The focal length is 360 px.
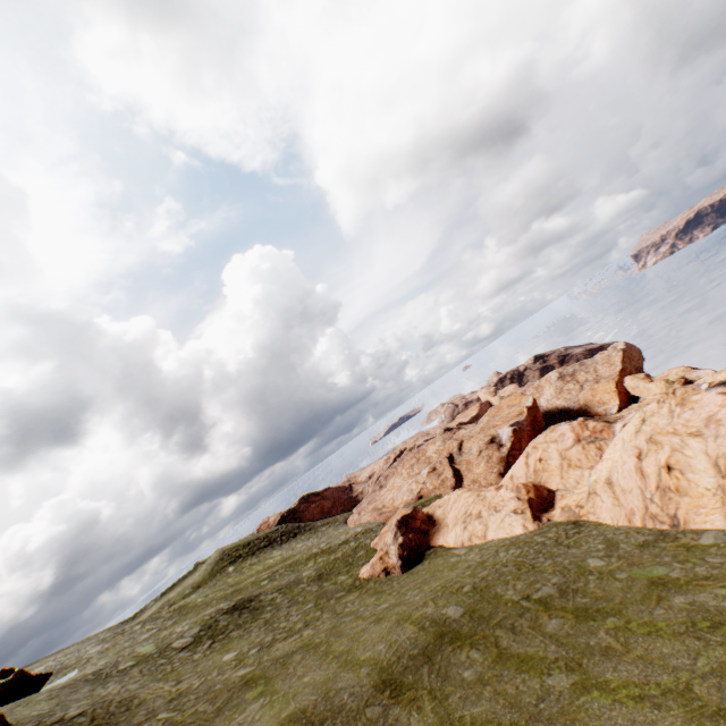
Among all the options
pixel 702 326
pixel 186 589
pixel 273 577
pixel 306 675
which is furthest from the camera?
pixel 702 326

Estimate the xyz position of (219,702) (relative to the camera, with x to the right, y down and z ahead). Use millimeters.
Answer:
(-6659, 15765, 16844)

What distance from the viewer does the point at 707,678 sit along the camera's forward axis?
9.26 metres

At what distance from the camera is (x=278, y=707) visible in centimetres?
1462

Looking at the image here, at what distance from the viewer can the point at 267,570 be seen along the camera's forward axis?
44812 millimetres

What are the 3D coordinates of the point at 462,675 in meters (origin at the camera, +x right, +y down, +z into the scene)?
(3.49, 10.99, 12.77)

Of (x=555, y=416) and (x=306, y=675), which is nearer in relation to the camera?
(x=306, y=675)

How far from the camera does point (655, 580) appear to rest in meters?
14.4

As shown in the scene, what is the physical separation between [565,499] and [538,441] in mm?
10063

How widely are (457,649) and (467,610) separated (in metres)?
2.50

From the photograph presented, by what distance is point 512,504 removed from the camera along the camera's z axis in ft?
91.4

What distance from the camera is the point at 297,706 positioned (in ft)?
45.9

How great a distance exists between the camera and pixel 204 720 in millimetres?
15875

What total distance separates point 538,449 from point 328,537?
112 ft

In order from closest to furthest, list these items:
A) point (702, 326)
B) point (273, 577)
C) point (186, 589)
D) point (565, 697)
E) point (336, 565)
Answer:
point (565, 697)
point (336, 565)
point (273, 577)
point (186, 589)
point (702, 326)

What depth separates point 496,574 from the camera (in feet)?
63.2

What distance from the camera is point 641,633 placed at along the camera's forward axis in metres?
11.8

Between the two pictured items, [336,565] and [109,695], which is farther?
[336,565]

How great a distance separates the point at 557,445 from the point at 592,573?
18.7 m

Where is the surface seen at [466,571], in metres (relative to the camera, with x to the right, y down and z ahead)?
(6.14, 12.31, 21.47)

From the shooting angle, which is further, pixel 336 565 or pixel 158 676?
pixel 336 565

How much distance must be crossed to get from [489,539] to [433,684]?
16.5m

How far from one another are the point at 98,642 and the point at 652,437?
50.4 meters
